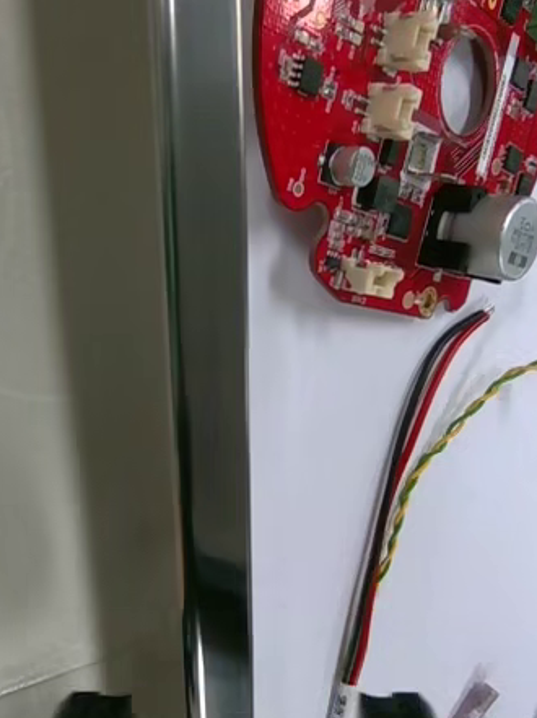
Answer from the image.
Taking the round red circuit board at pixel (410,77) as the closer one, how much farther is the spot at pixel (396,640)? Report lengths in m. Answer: 0.048
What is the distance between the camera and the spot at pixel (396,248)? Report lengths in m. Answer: 0.135
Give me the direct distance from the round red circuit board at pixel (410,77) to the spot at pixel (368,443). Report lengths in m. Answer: 0.078
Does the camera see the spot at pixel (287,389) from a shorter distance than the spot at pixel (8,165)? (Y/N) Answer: N.
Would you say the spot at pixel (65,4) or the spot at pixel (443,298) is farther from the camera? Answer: spot at pixel (443,298)
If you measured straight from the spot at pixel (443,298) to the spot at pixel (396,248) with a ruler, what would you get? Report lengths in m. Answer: 0.022
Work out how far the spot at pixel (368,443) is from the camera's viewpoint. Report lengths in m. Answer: 0.152
